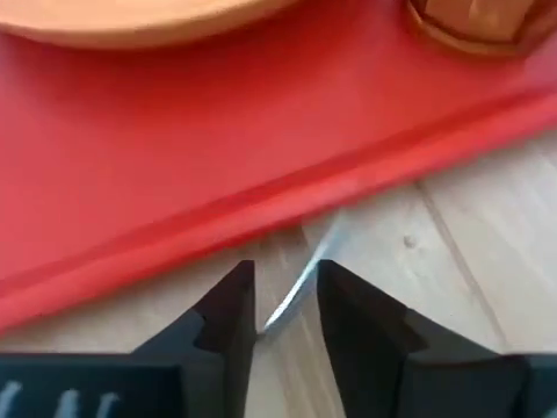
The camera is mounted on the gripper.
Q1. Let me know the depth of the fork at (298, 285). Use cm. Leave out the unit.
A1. 12.1

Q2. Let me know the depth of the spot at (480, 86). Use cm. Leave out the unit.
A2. 14.1

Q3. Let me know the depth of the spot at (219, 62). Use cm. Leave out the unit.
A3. 14.4

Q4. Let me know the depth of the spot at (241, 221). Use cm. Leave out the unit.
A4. 10.7

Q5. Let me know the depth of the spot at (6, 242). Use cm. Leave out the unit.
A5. 11.8

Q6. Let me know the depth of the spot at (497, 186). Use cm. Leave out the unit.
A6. 13.3

